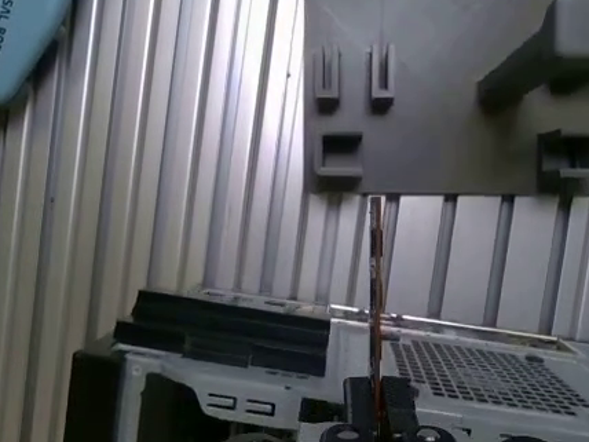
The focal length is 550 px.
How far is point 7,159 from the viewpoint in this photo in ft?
1.283

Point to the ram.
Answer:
[375, 287]

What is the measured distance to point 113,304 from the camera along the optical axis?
15.30 inches

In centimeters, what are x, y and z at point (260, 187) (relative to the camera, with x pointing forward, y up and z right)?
(37.7, 2.3, -2.3)

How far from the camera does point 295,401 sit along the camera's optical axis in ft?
0.683

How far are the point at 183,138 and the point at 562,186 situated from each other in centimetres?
26.0

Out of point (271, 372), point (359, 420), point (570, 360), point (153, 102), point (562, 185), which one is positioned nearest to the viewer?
point (359, 420)

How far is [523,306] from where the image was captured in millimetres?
365

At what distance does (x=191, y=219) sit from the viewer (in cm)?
38.2

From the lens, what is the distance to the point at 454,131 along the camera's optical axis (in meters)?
0.361

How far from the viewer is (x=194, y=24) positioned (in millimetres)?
378

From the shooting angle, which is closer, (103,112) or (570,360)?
(570,360)

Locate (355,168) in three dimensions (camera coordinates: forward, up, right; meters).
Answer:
(0.333, 0.032, 0.038)

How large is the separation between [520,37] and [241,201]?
0.713 feet

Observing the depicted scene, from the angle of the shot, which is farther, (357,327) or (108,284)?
(108,284)

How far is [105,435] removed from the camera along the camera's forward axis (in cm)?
21.7

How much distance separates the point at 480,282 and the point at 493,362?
0.099m

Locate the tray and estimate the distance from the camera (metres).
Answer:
(441, 101), 0.360 metres

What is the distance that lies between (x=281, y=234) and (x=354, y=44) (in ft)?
0.449
